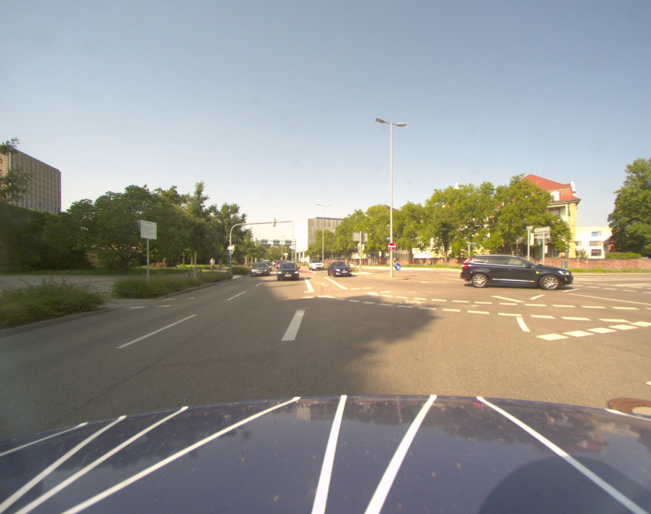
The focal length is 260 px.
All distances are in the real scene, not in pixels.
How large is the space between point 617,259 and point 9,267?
79230mm

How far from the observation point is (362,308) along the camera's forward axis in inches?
348

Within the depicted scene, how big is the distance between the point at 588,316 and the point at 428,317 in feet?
14.0

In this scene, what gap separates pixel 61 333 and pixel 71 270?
2824 centimetres

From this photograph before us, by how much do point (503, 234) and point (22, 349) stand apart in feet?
206

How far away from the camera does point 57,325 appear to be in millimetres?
7346

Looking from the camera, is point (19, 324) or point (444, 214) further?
point (444, 214)

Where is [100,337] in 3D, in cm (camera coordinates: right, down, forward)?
(-509, 185, 641)

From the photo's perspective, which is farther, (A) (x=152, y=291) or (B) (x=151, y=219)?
(B) (x=151, y=219)

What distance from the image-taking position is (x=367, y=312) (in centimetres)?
809

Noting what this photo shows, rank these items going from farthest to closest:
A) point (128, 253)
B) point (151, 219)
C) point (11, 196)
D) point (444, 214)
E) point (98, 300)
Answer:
point (444, 214) > point (128, 253) > point (151, 219) > point (98, 300) > point (11, 196)

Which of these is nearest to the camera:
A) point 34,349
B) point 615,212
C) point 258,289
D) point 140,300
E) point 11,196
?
point 34,349

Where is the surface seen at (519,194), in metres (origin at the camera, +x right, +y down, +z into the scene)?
(37.00, -11.76, 47.77)

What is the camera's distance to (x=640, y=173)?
1958 inches

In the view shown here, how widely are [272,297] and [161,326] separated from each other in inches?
219

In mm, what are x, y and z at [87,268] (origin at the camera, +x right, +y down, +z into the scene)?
(-24368, 1184, 29271)

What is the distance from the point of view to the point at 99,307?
8.97 m

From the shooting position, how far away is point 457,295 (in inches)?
440

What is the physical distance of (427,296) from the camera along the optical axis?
11177mm

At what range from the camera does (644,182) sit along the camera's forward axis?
49.1 meters

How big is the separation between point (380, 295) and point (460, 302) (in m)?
3.66

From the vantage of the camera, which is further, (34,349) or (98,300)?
(98,300)

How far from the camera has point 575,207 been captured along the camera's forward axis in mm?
54873
